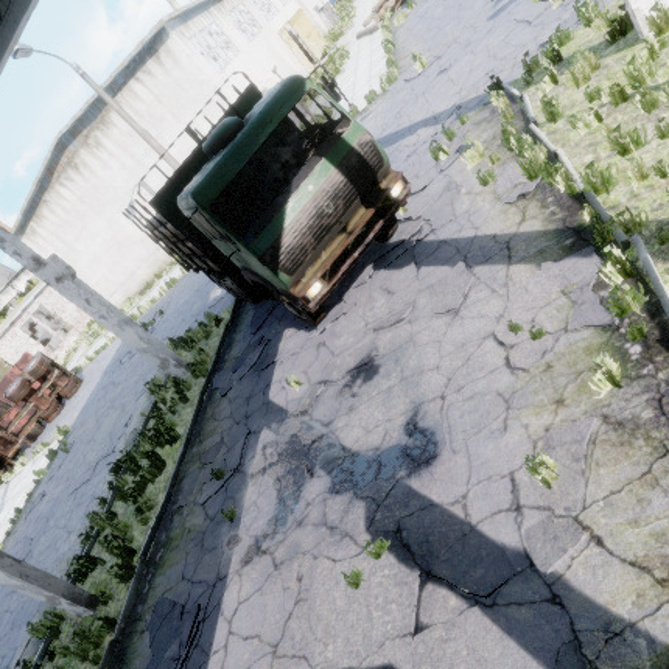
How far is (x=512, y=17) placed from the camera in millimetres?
15161

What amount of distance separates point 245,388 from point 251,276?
2.71 m

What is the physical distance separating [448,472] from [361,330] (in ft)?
13.0

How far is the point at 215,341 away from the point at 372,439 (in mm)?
9052

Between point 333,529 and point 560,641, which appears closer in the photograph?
point 560,641

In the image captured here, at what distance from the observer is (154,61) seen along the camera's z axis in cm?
2471

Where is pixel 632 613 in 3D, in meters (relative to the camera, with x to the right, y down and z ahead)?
(2.17, 2.06, 3.70)

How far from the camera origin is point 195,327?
53.8ft

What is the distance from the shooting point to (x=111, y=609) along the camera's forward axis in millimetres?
8636

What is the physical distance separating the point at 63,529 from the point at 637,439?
14534 mm

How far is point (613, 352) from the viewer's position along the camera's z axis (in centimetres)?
539

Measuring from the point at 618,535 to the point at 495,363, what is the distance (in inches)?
103

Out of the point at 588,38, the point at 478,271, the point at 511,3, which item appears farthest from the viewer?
the point at 511,3

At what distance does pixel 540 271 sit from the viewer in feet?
22.6

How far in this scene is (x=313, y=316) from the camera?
33.2 feet

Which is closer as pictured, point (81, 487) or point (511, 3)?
point (81, 487)

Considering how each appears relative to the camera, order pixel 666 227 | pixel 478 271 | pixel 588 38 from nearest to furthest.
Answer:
pixel 666 227 → pixel 478 271 → pixel 588 38

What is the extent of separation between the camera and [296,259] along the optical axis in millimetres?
8597

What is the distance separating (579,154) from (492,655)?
23.8 feet

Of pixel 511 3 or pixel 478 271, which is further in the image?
pixel 511 3

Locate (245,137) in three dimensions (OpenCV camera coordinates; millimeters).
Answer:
(-1525, -3217, 8466)

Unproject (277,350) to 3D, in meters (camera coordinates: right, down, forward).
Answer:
(-1.32, 0.40, 11.13)

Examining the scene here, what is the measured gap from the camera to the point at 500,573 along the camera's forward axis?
4.50 metres
